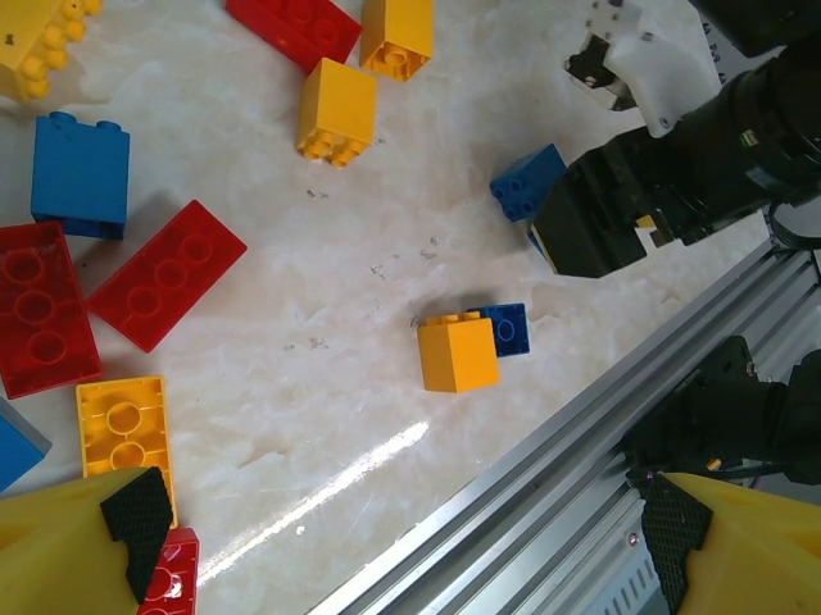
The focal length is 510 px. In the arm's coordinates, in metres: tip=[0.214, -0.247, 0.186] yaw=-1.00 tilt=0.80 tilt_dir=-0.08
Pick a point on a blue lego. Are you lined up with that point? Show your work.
Blue lego: at (81, 160)
Spot straight below the gripper: (211, 429)
Offset right in the picture ≈ -0.062 m
Offset up in the picture ≈ 0.107 m
Picture right, in the arm's axes = (cos(yaw), sin(yaw)) = (cos(-1.00), sin(-1.00)) = (0.540, -0.841)
Picture up, in the arm's axes = (-sin(yaw), cos(yaw)) = (0.841, 0.540)
Move = offset right · picture right + offset up · picture up = -0.062 · (0.540, -0.841) + 0.107 · (0.841, 0.540) = (0.057, 0.110) m
New position = tip + move = (0.214, -0.247) + (0.057, 0.110) = (0.271, -0.137) m
Distance to move = √(0.057² + 0.110²) = 0.124 m
Lined up (within 0.02 m)? 0.124 ≥ 0.02, so no
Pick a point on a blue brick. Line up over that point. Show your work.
Blue brick: at (508, 319)
Spot straight below the gripper: (211, 429)
Offset right in the picture ≈ 0.167 m
Offset up in the picture ≈ 0.063 m
Picture right, in the arm's axes = (cos(yaw), sin(yaw)) = (cos(-1.00), sin(-1.00)) = (0.540, -0.841)
Picture up, in the arm's axes = (-sin(yaw), cos(yaw)) = (0.841, 0.540)
Move = offset right · picture right + offset up · picture up = 0.167 · (0.540, -0.841) + 0.063 · (0.841, 0.540) = (0.143, -0.106) m
New position = tip + move = (0.214, -0.247) + (0.143, -0.106) = (0.357, -0.353) m
Distance to move = √(0.143² + (-0.106)²) = 0.178 m
Lined up before moving (within 0.02 m)? 0.178 ≥ 0.02, so no
